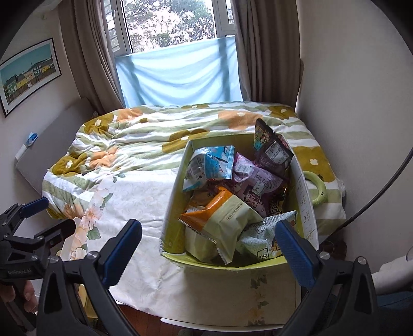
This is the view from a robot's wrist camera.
What's the spatial distance between the dark packet at (x=270, y=147) and the yellow-green box at (x=175, y=196) (centimetres)? Number only. Answer: 22.3
distance from the spot at (x=91, y=94) to the spot at (x=171, y=106) (centimetres)? Number only. Answer: 95.6
Say whether the spot at (x=91, y=94) is located less than 200cm from the camera that shot this. Write 1 for yes and 0 for no. Answer: 1
